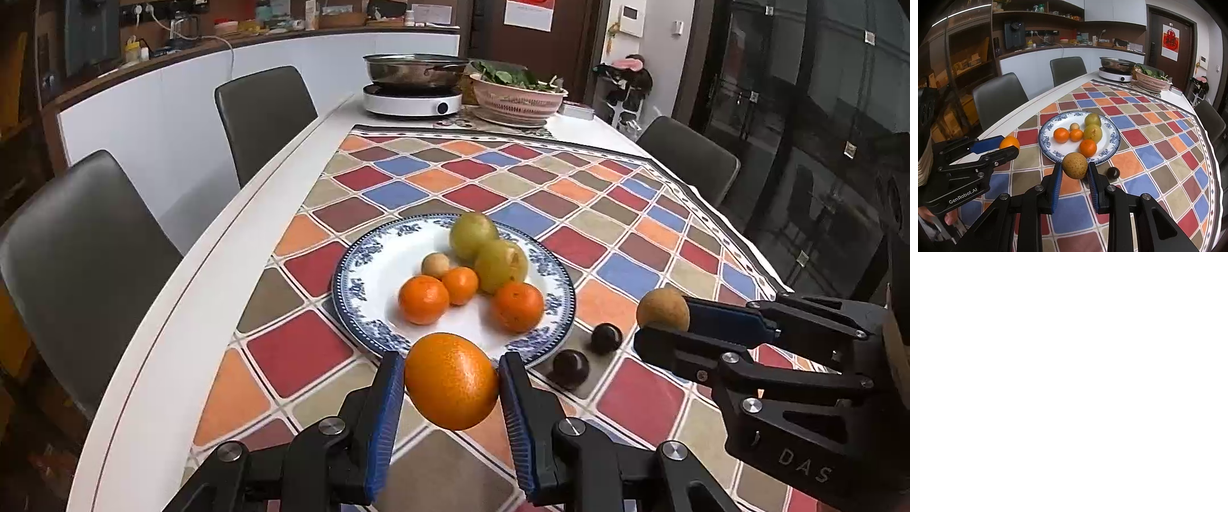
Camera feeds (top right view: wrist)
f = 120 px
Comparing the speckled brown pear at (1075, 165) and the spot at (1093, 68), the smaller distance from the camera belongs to the speckled brown pear at (1075, 165).
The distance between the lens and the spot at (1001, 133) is 347 millimeters.
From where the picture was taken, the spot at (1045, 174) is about 242 millimeters away.
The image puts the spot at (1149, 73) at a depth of 643 millimeters.
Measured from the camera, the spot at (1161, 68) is 1510 millimeters away.
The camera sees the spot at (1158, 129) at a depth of 344 millimeters.
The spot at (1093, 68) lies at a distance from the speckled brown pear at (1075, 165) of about 2092 millimeters.
